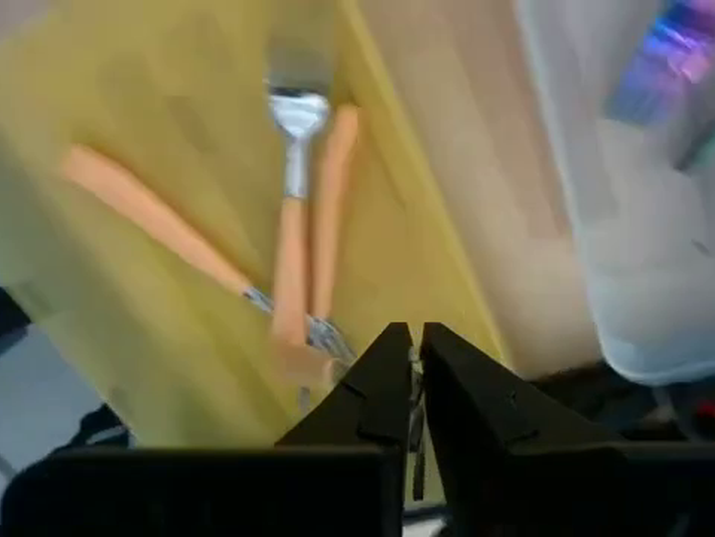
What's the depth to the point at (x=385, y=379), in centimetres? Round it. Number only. 8
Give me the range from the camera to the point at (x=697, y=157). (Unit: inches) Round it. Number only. 8
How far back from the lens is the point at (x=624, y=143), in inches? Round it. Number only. 8
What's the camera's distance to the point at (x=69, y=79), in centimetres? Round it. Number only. 23
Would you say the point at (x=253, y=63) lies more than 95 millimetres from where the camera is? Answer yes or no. yes
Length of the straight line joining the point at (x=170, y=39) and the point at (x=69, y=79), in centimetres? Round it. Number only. 6
